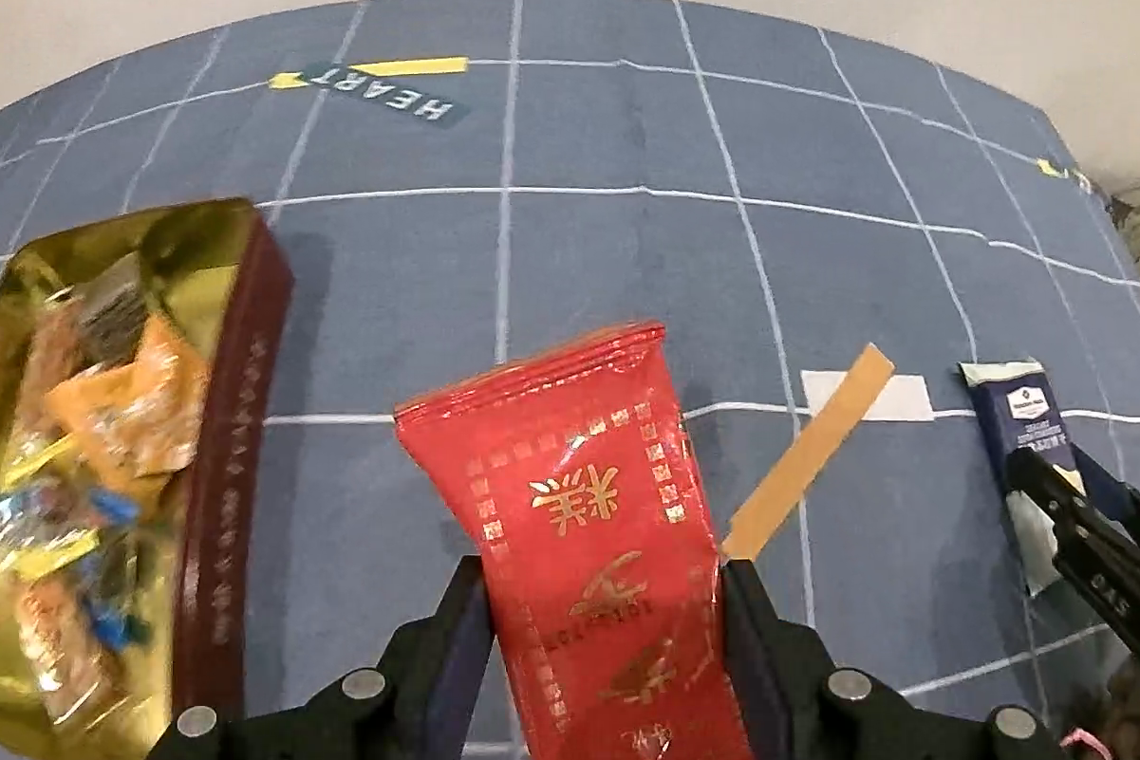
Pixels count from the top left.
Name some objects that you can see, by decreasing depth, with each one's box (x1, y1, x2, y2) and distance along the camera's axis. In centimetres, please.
- white paper piece: [801, 370, 934, 422], 26.1 cm
- blue candy wrapper: [961, 360, 1085, 593], 25.2 cm
- yellow strip: [721, 344, 894, 560], 23.5 cm
- orange snack packet: [46, 314, 208, 496], 17.4 cm

